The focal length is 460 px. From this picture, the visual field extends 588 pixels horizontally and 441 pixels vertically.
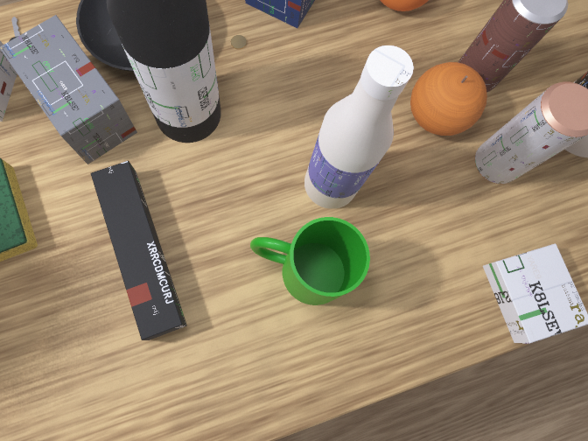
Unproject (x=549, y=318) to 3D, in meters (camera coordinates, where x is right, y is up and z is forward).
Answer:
(0.252, -0.097, 0.478)

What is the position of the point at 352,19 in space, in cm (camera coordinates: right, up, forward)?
(7.2, 24.9, 58.1)

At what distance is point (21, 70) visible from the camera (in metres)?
0.445

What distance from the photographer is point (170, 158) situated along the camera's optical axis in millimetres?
516

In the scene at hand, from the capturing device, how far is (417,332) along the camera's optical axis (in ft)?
1.615

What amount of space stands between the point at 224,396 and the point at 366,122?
299mm

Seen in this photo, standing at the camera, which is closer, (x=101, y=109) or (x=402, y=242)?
(x=101, y=109)

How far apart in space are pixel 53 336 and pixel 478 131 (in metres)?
0.519

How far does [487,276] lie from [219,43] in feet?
1.338

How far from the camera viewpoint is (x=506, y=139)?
477mm

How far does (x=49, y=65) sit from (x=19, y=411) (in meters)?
0.343

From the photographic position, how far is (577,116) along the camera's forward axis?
0.417m

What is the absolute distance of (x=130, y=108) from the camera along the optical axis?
52.7 centimetres

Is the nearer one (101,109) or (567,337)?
(101,109)

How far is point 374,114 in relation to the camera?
0.334 m

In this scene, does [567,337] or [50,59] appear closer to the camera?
[50,59]

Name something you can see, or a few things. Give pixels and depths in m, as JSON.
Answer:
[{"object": "coin", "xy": [238, 42], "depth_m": 0.557}, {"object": "mug", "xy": [319, 260], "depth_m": 0.498}, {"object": "box", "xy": [536, 295], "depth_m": 0.482}]

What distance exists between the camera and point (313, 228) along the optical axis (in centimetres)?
42.9
